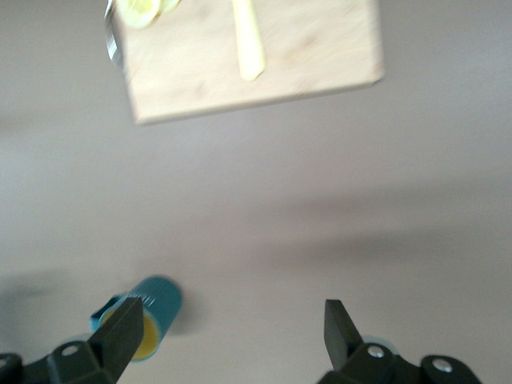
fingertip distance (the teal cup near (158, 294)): 32 centimeters
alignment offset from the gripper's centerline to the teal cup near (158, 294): 13 centimeters left and 12 centimeters down
